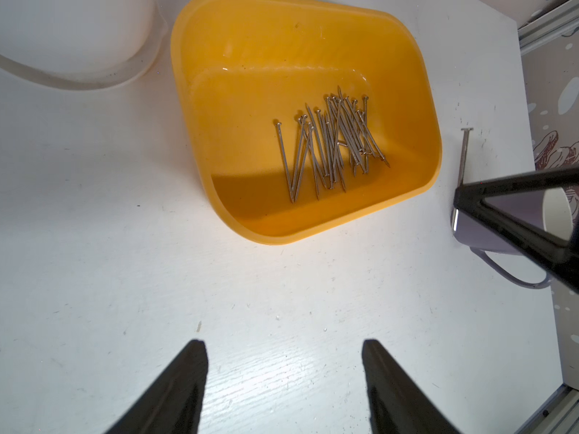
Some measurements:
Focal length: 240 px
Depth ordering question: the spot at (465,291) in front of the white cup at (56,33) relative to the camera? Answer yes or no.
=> No
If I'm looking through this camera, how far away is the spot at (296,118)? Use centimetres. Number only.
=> 25.1
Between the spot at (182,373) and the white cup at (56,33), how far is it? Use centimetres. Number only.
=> 15.3
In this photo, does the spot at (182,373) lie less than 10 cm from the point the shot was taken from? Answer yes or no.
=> Yes
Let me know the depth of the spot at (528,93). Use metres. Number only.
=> 0.559
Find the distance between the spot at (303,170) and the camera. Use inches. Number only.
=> 9.7
